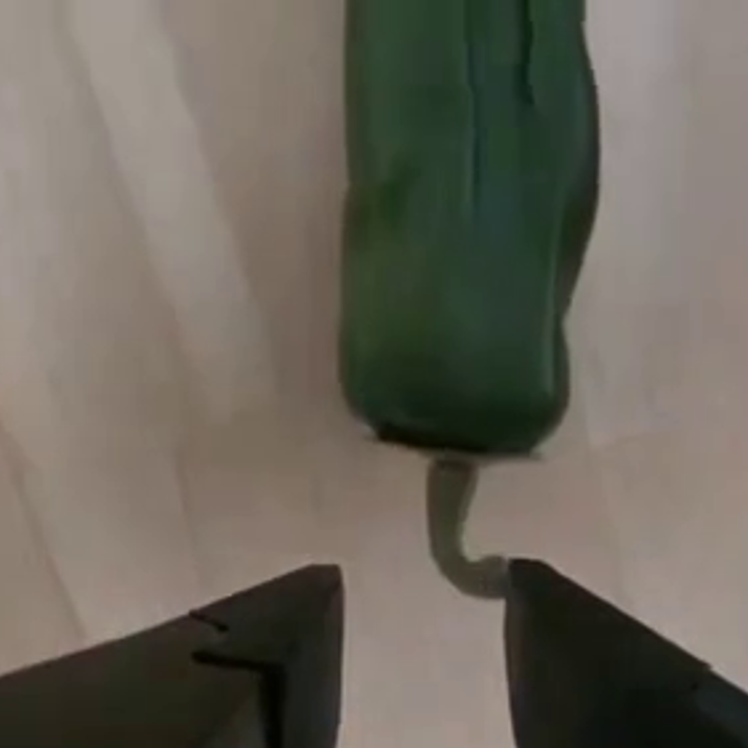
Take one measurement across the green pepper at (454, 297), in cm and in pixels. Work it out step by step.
Actual size: about 2.8 cm
Endpoints: (342, 295), (571, 300)
Size in pixels = sqrt((571 - 342)^2 + (300 - 295)^2) = 229 px
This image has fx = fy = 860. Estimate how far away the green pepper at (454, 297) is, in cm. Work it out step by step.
Depth = focal length * actual size / size in pixels = 860 * 2.8 / 229 = 10.5 cm
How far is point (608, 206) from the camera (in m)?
0.131
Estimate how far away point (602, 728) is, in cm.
7.7
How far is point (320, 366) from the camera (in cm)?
13.5
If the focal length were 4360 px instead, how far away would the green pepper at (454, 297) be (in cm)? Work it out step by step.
Depth = focal length * actual size / size in pixels = 4360 * 2.8 / 229 = 53.3 cm
